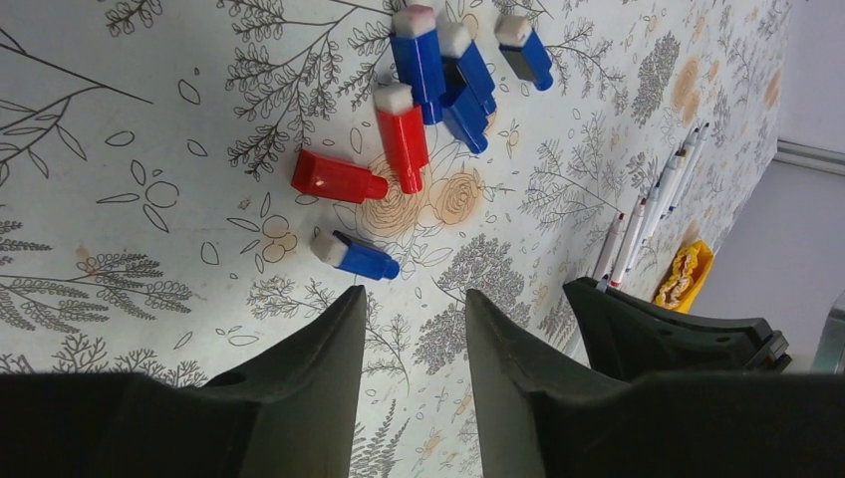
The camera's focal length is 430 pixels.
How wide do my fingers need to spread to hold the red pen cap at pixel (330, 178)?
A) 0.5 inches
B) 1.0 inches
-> A)
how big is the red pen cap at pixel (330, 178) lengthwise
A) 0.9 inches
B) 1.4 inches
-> B)
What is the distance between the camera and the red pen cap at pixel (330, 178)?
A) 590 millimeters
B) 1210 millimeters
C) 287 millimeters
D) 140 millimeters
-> D)
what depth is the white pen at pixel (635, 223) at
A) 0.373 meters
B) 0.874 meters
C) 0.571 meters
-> A)
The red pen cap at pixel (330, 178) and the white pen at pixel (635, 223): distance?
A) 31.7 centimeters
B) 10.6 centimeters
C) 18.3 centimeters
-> A)
